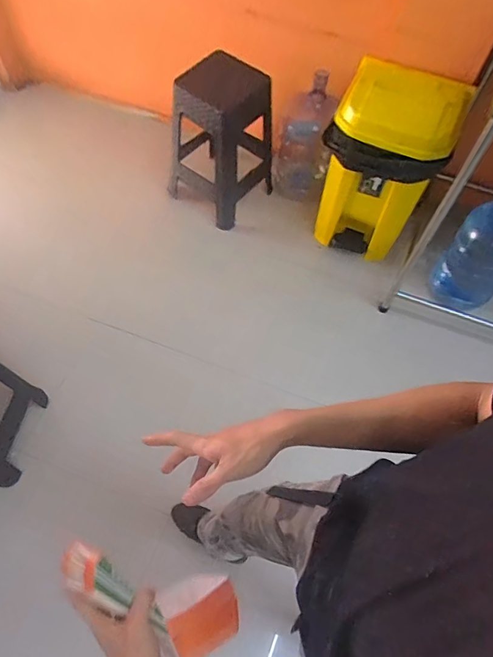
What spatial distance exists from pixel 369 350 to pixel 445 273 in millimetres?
518

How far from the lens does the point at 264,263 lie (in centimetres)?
221.6

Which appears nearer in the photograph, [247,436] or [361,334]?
[247,436]

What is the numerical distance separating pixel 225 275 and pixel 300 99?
86.6cm

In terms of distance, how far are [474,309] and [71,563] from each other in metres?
1.993

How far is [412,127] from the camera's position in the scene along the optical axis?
1590 mm

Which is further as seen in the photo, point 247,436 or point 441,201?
point 441,201

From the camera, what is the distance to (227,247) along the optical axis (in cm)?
225.5

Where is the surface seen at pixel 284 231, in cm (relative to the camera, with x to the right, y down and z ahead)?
(18.8, -45.9, 227.6)

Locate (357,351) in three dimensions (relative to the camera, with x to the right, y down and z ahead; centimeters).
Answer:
(57.0, 13.8, 225.8)

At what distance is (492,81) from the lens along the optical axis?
1787mm

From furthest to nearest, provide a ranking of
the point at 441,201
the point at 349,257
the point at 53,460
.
the point at 349,257
the point at 441,201
the point at 53,460

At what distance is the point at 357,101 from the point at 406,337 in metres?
0.966

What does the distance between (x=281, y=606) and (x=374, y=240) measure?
1542 mm

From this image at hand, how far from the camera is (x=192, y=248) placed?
247.8cm

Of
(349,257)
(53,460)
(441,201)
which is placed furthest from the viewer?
(349,257)

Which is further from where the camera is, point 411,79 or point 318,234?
point 318,234

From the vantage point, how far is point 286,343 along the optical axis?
7.723 feet

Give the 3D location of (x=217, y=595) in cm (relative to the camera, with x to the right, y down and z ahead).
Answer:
(-3.6, 34.2, 49.4)

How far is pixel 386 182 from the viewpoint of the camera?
1.739 meters

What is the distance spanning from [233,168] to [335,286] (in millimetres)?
718

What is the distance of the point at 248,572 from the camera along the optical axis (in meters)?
1.310

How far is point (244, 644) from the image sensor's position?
1.205 metres
